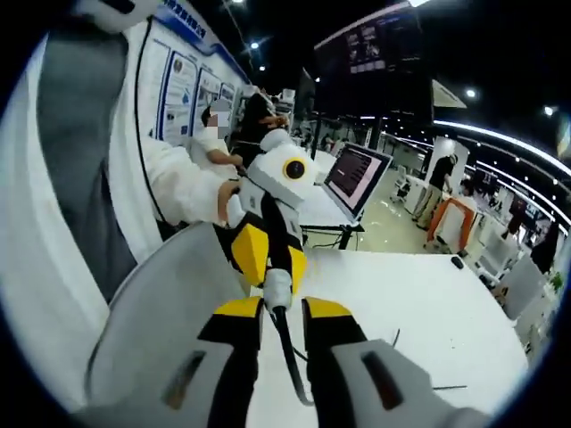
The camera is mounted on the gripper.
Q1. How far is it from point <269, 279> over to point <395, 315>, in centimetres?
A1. Approximately 51.4 centimetres.

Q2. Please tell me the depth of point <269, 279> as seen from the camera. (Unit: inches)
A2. Approximately 4.9 inches.

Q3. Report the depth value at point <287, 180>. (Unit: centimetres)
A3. Approximately 21.9 centimetres.

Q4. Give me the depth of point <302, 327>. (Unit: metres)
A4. Approximately 0.387 metres.

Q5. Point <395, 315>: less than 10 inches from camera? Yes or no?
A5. No.

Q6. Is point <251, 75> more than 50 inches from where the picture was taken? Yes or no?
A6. Yes.

